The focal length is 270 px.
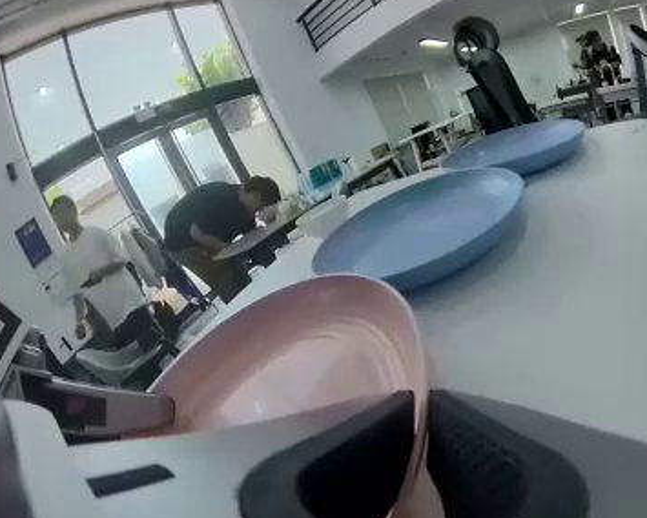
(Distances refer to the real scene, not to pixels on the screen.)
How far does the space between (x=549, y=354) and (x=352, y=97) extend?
6190mm

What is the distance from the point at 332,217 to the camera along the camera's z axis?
18.12 inches

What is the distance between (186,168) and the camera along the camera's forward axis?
12.766 feet

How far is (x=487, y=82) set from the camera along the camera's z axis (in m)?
0.859

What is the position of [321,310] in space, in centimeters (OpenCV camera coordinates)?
(-0.2, 3.6, 19.6)

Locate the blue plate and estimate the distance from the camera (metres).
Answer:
(418, 225), 0.337 metres

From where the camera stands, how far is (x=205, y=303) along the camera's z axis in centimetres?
362.4

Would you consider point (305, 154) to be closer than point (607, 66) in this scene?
No

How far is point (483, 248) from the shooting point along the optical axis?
0.185 meters

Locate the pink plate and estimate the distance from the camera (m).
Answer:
(288,356), 0.198 m

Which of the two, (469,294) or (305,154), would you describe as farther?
(305,154)

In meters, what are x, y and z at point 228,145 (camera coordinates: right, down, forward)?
(-1.492, -1.678, 4.187)

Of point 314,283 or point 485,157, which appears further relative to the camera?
point 485,157

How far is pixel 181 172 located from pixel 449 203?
4.281 meters

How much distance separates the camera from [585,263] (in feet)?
0.428

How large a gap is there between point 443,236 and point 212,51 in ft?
17.661

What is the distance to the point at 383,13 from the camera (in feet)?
10.902

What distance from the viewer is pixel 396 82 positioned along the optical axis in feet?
19.988

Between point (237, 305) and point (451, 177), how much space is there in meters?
0.369
